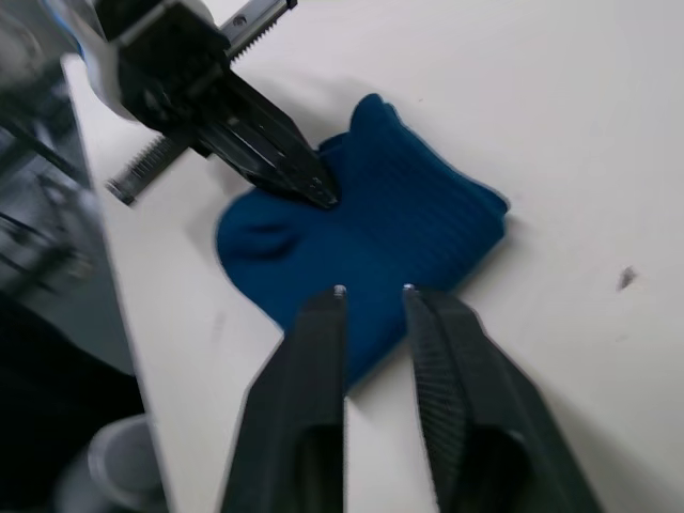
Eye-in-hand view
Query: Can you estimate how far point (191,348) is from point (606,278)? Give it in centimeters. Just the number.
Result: 15.7
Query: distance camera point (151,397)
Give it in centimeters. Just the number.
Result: 17.3
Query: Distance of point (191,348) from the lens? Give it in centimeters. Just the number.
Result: 17.8
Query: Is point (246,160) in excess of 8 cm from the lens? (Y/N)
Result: Y
